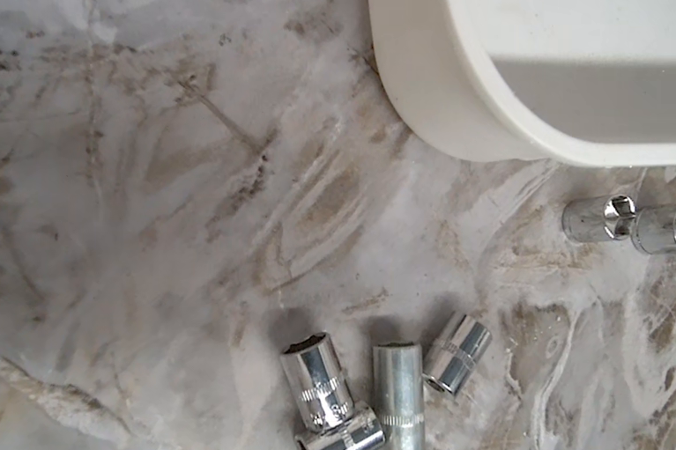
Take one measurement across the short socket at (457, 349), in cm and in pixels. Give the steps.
Actual size ~ 2.6 cm
Opposite edges: (435, 387), (475, 320)
Size in the image = sqrt((475 - 435)**2 + (387 - 320)**2) = 78 px
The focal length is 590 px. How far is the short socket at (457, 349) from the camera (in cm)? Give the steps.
Distance = focal length * actual size / size in the image = 590 * 2.6 / 78 = 19.7 cm
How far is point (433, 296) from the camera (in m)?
0.219
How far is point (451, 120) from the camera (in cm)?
17.8
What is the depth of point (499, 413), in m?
0.230
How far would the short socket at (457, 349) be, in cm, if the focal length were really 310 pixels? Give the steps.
Distance = focal length * actual size / size in the image = 310 * 2.6 / 78 = 10.3 cm
